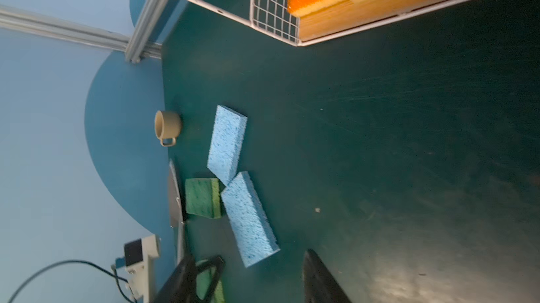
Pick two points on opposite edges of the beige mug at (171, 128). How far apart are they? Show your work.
True size ≈ 7.2 cm
Endpoints: (154, 128), (181, 128)
Size in the image = 181 - 154 = 27 px
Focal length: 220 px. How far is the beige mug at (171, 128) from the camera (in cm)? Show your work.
Depth = focal length × true size / size in the image = 220 × 7.2 / 27 = 58.7 cm
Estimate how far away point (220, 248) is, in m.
0.433
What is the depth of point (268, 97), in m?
0.328
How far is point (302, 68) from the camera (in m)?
0.280
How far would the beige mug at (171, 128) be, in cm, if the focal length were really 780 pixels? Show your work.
Depth = focal length × true size / size in the image = 780 × 7.2 / 27 = 208.0 cm
